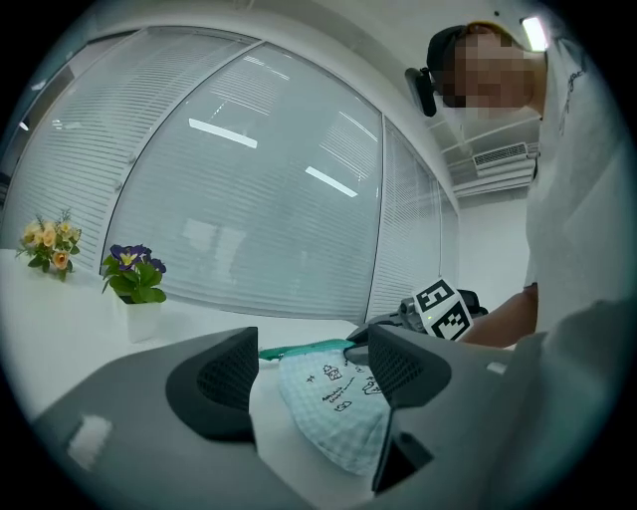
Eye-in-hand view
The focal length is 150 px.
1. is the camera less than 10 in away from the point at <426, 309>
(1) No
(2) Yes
2
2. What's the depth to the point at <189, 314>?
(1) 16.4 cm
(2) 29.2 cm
2
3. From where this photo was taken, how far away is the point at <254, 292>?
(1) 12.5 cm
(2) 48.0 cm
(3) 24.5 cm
2
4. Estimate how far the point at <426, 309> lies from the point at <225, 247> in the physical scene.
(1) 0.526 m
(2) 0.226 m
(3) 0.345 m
1
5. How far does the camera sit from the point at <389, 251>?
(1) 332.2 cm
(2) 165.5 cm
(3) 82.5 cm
3
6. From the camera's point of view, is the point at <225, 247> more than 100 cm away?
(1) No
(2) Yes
1
